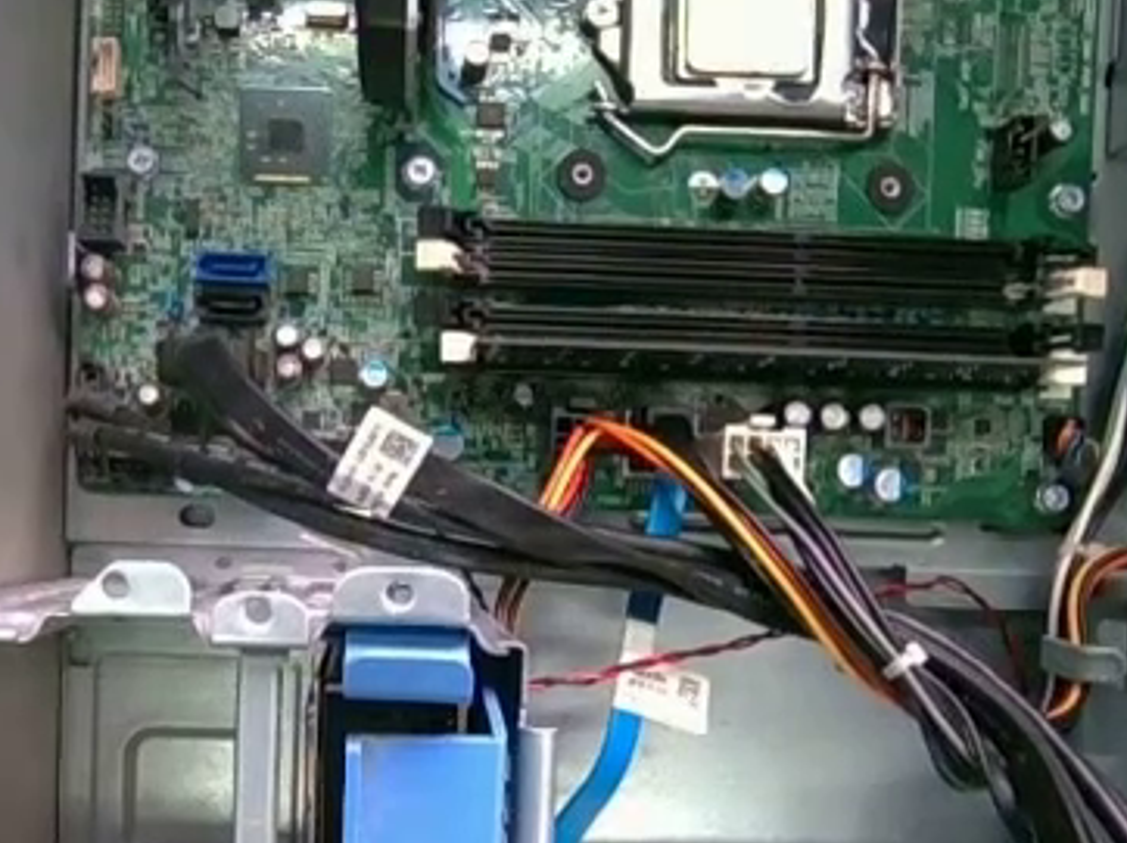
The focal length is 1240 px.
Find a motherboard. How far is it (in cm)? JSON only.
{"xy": [524, 122], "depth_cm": 29.3}
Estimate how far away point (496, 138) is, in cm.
29.3
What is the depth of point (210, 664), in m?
0.313
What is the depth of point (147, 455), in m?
0.247
